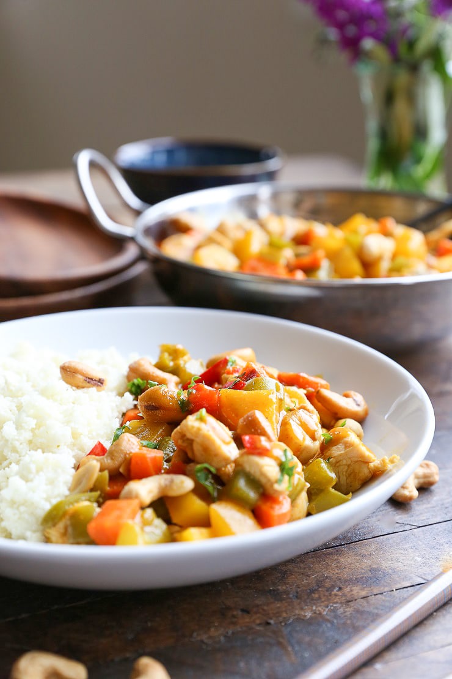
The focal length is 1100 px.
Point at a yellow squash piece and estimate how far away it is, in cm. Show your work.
Pixel: (247, 404)
Edge pixels: (220, 406), (279, 405)
Size in pixels = √((279 - 220)² + (406 - 405)²) = 59 px
Real size ≈ 2.7 cm
Depth = focal length · real size / size in pixels = 1100 · 2.7 / 59 = 50.3 cm
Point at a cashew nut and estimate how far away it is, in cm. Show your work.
Pixel: (157, 487)
Edge pixels: (121, 493), (193, 482)
Size in pixels = √((193 - 121)² + (493 - 482)²) = 73 px
Real size ≈ 3.0 cm
Depth = focal length · real size / size in pixels = 1100 · 3.0 / 73 = 45.2 cm
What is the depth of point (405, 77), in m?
0.936
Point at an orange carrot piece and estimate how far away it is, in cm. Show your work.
Pixel: (112, 520)
Edge pixels: (91, 539), (135, 498)
Size in pixels = √((135 - 91)² + (539 - 498)²) = 60 px
Real size ≈ 2.4 cm
Depth = focal length · real size / size in pixels = 1100 · 2.4 / 60 = 44.0 cm
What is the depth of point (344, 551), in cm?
49.1
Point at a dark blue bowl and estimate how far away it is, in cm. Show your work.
Pixel: (192, 166)
Edge pixels: (119, 168), (282, 161)
Size in pixels = √((282 - 119)² + (168 - 161)²) = 163 px
Real size ≈ 14.5 cm
Depth = focal length · real size / size in pixels = 1100 · 14.5 / 163 = 97.9 cm
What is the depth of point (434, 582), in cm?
46.3
